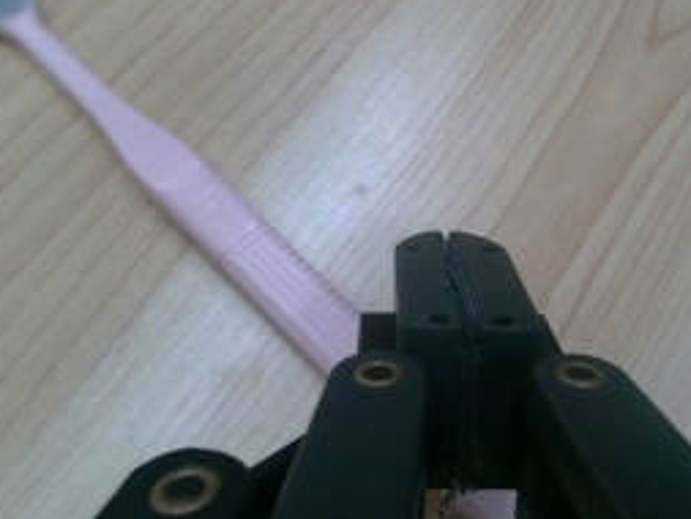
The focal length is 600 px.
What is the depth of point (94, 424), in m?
0.106
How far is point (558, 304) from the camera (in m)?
0.121
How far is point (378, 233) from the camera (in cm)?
12.3
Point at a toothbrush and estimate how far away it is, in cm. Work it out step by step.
Location: (244, 244)
Edge pixels: (130, 171), (168, 133)
Size in pixels = √((168 − 130)² + (171 − 133)²) = 54 px
Physical size ≈ 1.1 cm
Depth = focal length × physical size / size in pixels = 600 × 1.1 / 54 = 12.2 cm
